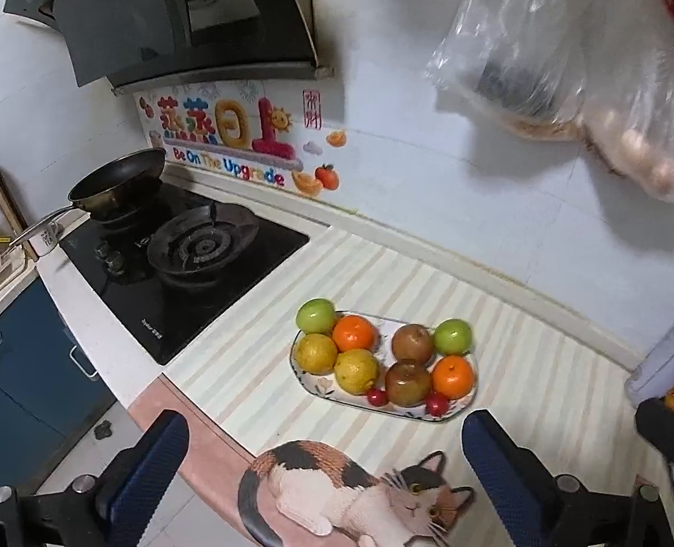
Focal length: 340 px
direct distance the spot at pixel (82, 192)–the spot at pixel (529, 352) (mm): 1192
the spot at pixel (569, 465) distance from viewpoint (mm): 351
the spot at pixel (82, 192) camera depth (mm): 778
the spot at pixel (529, 352) depth (mm): 506
the spot at pixel (272, 313) depth estimate (mm): 577
